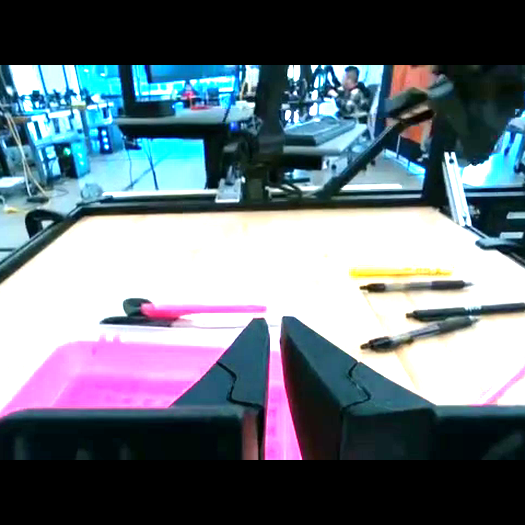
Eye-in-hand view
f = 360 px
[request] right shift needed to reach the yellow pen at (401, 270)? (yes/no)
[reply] Yes.
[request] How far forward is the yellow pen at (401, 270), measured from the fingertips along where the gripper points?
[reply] 34.3 cm forward.
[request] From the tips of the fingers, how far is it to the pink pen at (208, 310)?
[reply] Looks like 28.0 cm.
